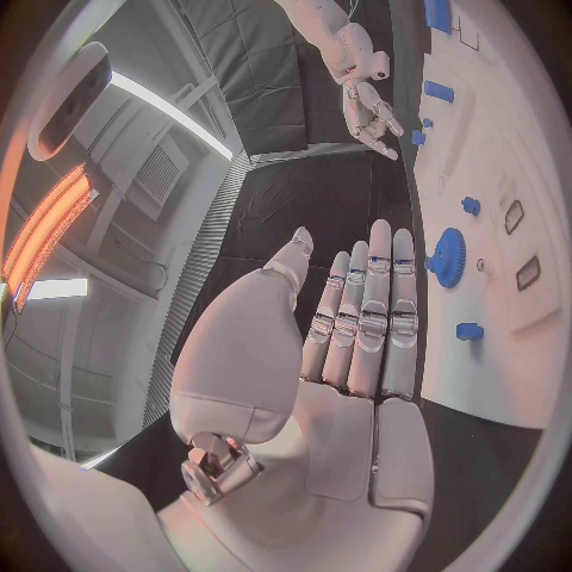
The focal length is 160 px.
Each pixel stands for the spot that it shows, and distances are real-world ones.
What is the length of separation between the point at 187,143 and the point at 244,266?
2.080 metres

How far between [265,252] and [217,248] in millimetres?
594

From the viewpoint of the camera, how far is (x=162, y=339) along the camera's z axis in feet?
4.573

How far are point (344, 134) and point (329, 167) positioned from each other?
1.103ft

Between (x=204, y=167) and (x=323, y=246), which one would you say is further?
(x=204, y=167)

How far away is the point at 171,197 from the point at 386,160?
7.829 feet

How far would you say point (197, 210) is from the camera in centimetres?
176.0

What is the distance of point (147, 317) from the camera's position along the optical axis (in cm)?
142.8

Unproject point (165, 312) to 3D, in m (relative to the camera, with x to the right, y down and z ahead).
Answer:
(-1.379, 0.226, 1.482)

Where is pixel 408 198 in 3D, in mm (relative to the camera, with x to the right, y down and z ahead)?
(611, -367, 655)

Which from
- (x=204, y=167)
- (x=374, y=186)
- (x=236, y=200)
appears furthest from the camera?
(x=204, y=167)

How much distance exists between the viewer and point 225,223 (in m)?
1.378

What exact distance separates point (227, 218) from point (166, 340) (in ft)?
3.854

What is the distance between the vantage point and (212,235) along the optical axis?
1433 millimetres

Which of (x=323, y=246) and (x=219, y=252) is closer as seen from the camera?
(x=323, y=246)

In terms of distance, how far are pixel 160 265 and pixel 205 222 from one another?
28.26 inches

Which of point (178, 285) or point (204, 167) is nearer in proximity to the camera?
point (178, 285)

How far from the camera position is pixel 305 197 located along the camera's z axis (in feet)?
3.225

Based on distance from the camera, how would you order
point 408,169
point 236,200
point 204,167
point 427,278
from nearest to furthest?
point 427,278, point 408,169, point 236,200, point 204,167

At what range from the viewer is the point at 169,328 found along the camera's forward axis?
4.512ft

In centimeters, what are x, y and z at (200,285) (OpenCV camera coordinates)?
(-78.0, -1.5, 130.5)

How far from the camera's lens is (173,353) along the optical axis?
47.04 inches

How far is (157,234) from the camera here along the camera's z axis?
159.9 centimetres
